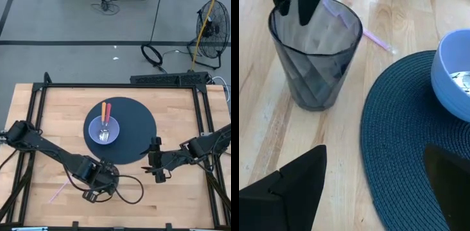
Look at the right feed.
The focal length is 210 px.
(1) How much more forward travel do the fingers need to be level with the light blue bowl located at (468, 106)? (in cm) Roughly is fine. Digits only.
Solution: 14
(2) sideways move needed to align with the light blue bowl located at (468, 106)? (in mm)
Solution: right by 125
